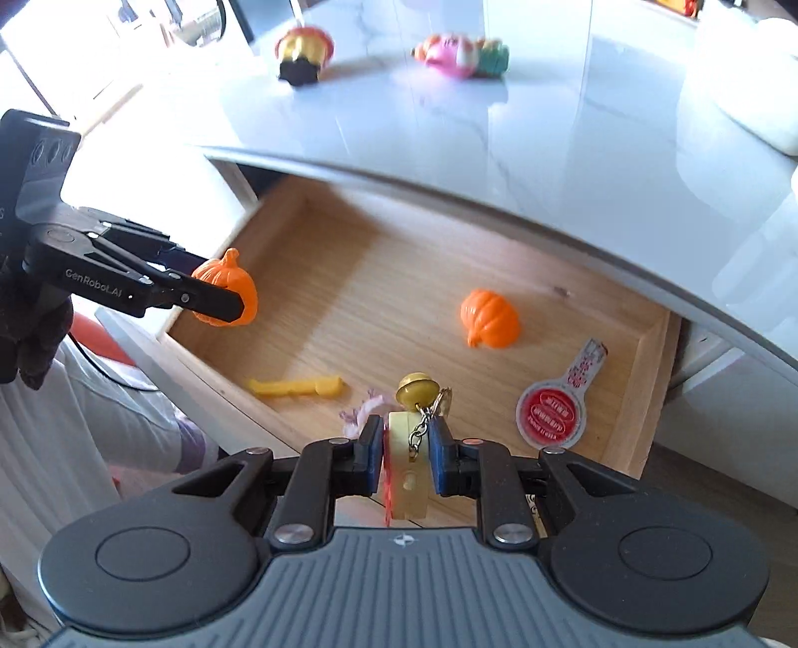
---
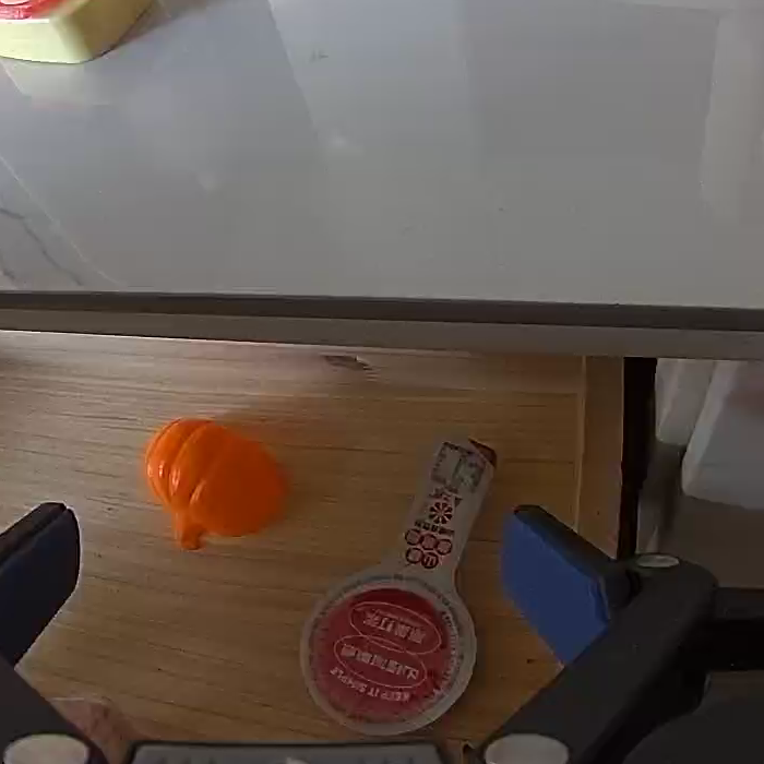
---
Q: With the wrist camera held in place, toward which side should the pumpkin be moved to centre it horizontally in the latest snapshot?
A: right
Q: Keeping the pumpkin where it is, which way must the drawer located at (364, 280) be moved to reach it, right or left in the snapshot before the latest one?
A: right
